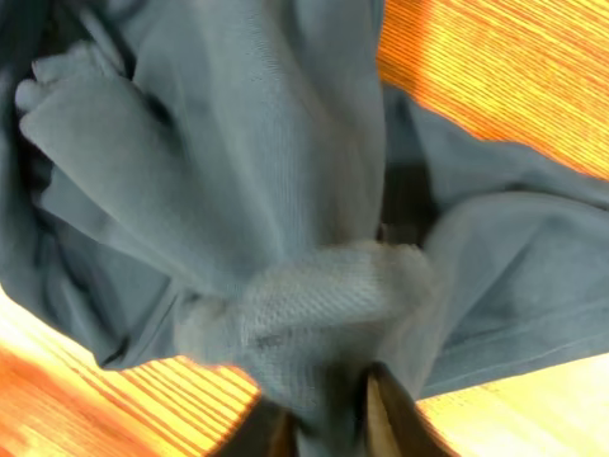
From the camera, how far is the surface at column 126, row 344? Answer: Around 11.7 in.
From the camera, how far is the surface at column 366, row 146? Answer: Around 7.6 in.
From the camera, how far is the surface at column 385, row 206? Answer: Around 9.6 in.
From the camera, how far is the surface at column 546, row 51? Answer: Around 8.6 in.
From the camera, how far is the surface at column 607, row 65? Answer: Around 8.3 in.
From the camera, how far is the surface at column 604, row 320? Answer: Around 8.8 in.
